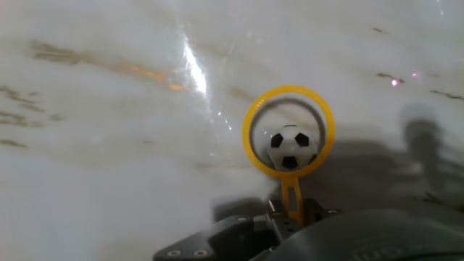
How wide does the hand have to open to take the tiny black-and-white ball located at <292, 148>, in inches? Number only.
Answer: 1.3
